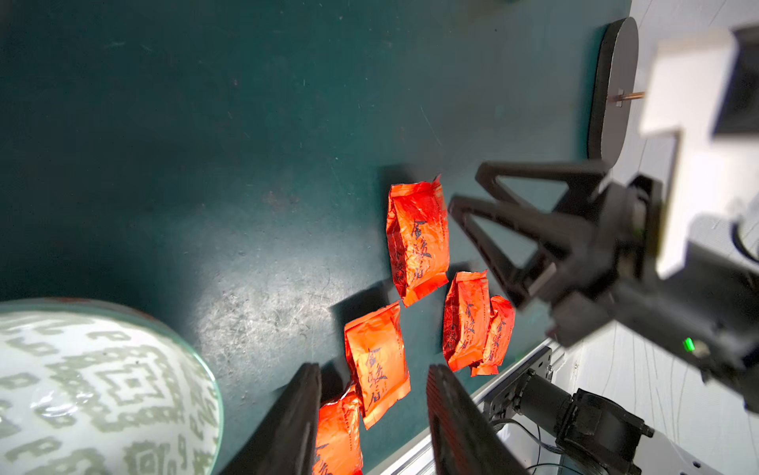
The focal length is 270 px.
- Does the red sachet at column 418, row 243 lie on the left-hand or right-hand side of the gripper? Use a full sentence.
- In this image, the red sachet at column 418, row 243 sits on the gripper's right.
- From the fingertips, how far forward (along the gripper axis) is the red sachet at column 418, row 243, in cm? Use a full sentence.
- The forward distance from the fingertips along the gripper's pointing direction to the red sachet at column 418, row 243 is 11.3 centimetres.
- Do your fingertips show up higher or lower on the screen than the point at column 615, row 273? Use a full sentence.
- In the shot, the fingertips appear lower than the point at column 615, row 273.
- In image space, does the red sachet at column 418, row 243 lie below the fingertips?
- No.
